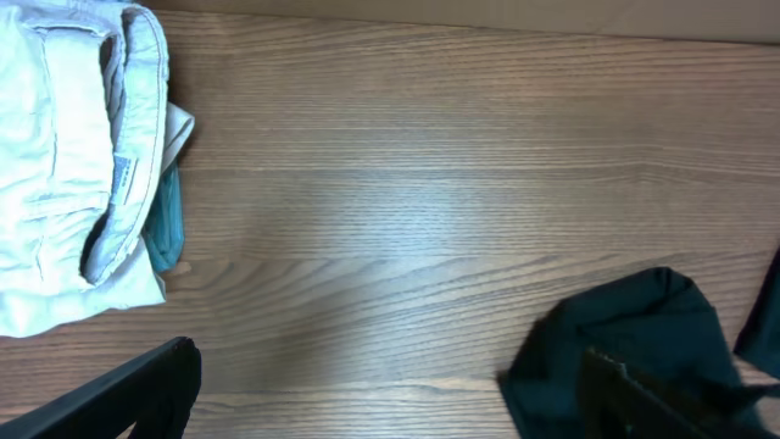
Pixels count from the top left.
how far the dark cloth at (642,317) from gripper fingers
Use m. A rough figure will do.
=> 0.43 m
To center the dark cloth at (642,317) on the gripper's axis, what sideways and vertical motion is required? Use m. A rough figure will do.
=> right by 0.27 m and down by 0.21 m
